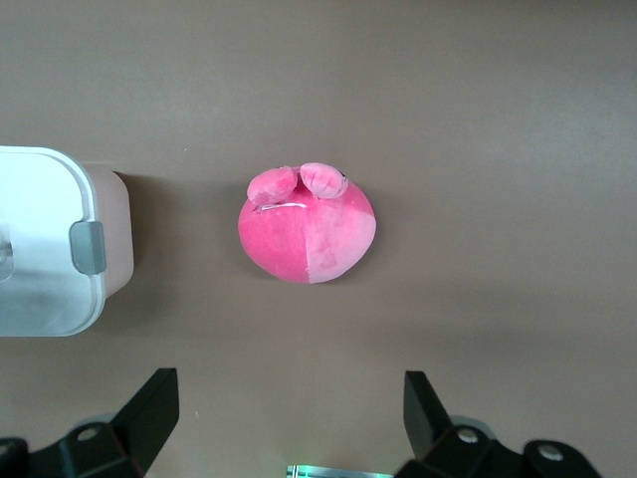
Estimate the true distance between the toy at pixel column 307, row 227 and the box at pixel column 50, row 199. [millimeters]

About 304 mm

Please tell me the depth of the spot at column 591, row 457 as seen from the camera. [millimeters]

About 660 mm

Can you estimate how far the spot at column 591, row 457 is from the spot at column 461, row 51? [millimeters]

About 710 mm

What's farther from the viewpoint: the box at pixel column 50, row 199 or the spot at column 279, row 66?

The spot at column 279, row 66

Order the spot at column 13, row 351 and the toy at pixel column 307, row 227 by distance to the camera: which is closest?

The toy at pixel column 307, row 227

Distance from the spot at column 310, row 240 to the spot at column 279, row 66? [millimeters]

About 280 mm

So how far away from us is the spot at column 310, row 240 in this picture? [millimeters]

About 472 mm

